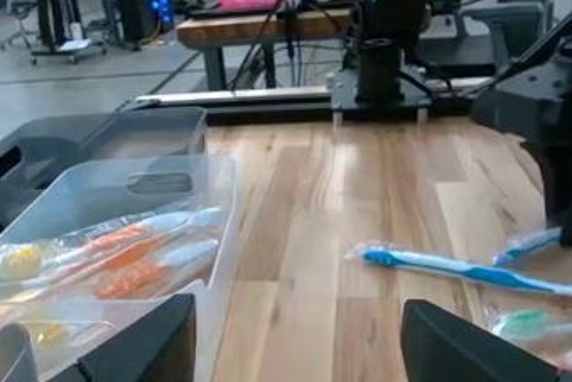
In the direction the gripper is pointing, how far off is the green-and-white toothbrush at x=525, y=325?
19.0 cm

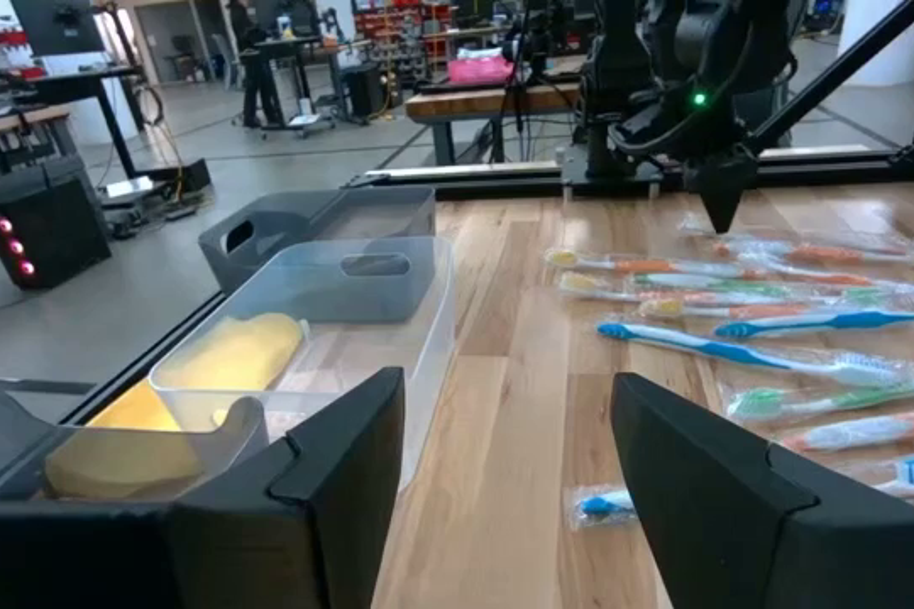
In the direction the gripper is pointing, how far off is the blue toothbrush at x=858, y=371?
19.9 cm

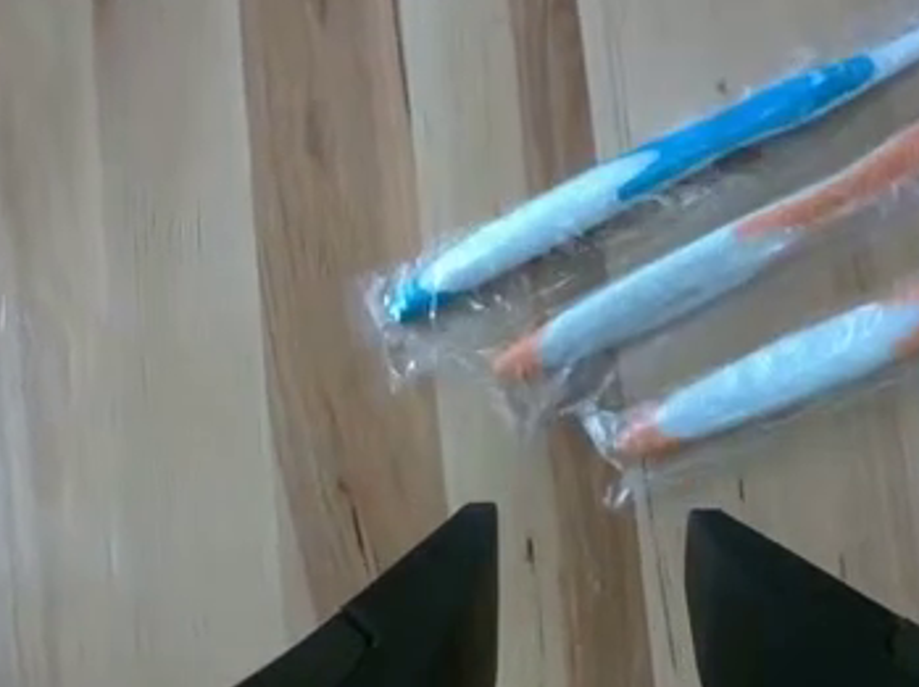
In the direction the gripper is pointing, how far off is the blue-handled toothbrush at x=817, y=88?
10.3 cm

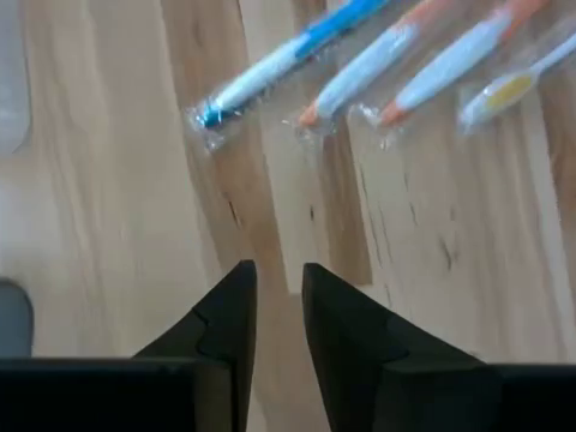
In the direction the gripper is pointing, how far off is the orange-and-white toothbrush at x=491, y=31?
10.3 cm

